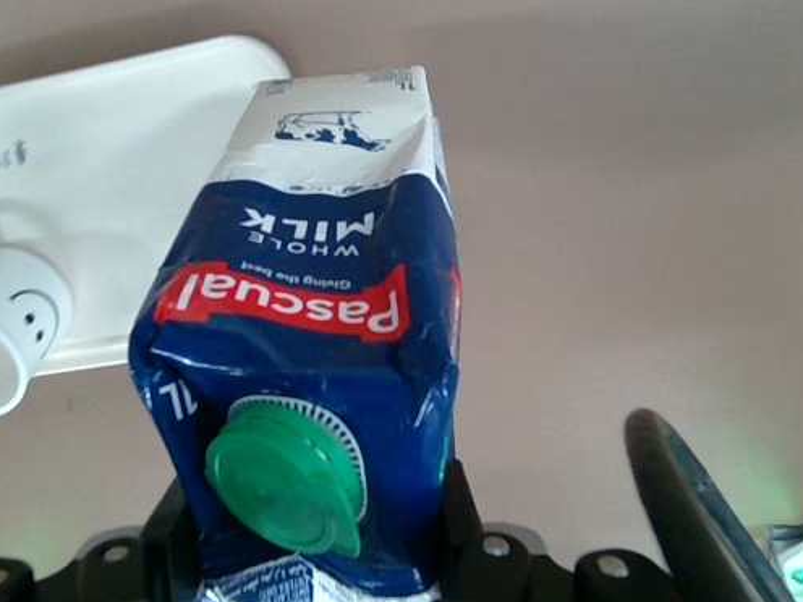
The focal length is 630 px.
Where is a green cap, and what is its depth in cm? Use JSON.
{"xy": [279, 470], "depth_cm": 11.6}
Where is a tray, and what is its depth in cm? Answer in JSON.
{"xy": [84, 165], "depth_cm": 42.2}
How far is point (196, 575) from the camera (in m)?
0.135
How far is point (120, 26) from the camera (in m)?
0.382
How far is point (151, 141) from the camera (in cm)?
41.1
